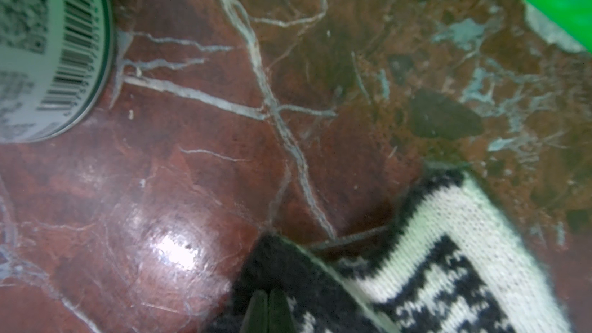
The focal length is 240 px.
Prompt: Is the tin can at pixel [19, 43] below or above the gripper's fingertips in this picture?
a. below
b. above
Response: b.

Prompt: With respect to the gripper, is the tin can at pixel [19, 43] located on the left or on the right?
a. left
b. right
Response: a.

